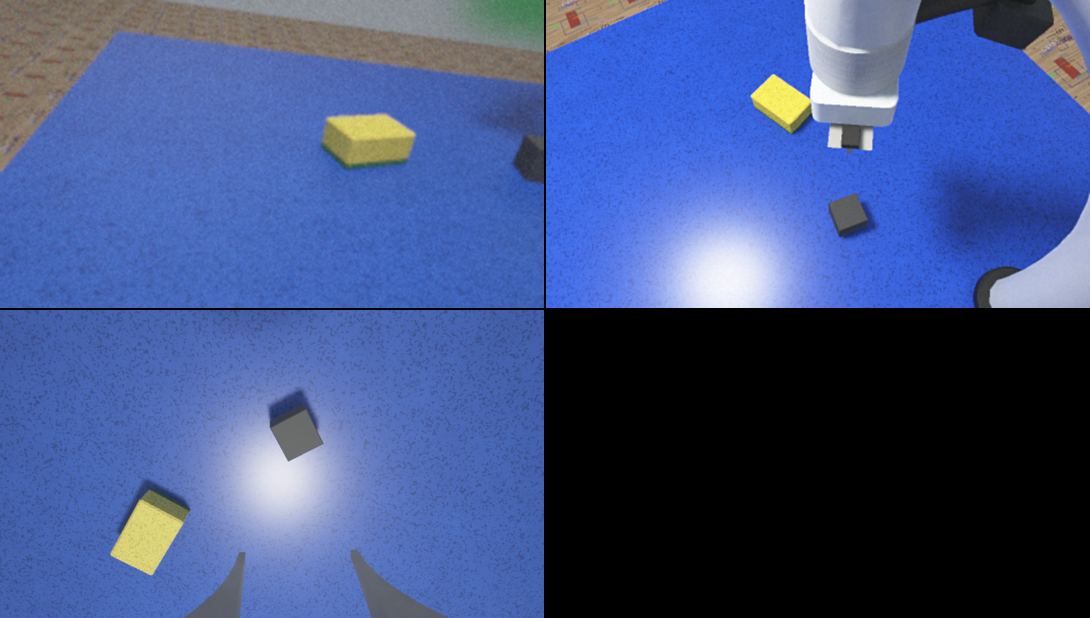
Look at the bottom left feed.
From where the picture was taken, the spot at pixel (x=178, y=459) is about 15 in away.
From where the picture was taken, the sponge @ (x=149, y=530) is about 15 in away.
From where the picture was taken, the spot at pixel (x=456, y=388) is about 14 in away.
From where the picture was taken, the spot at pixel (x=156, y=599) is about 18 in away.
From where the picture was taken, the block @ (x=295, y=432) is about 13 in away.
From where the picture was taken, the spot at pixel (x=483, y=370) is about 14 in away.
